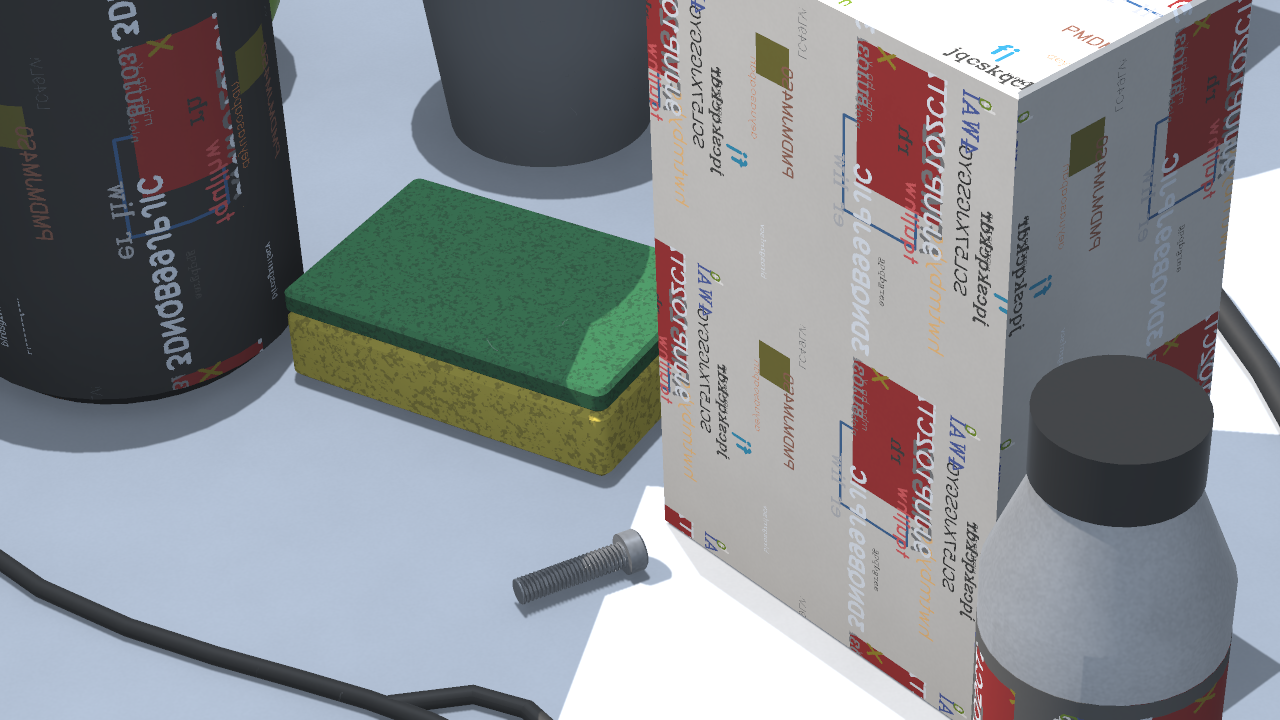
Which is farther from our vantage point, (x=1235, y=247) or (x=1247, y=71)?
(x=1247, y=71)

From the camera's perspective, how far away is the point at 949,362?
51.8 centimetres

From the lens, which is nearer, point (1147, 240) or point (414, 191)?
point (1147, 240)

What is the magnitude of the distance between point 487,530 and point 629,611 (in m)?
0.042

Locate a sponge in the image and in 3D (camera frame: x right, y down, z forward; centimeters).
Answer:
[489, 324], at (-3.4, -0.8, 64.1)

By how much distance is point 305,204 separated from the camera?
0.731 meters

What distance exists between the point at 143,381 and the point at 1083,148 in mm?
255

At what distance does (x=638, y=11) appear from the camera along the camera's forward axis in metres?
0.721

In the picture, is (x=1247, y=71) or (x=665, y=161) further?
(x=1247, y=71)

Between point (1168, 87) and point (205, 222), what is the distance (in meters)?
0.236

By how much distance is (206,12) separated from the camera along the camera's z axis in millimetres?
612

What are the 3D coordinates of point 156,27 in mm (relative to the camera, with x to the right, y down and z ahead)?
(-104, -72, 604)

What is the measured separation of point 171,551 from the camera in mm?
618

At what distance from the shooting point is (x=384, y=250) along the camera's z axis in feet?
2.188

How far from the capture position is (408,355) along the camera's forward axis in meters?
0.645

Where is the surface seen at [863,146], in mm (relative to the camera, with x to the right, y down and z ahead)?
(41, -39, 510)

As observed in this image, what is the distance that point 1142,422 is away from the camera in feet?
1.504

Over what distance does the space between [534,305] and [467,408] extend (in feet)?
0.093
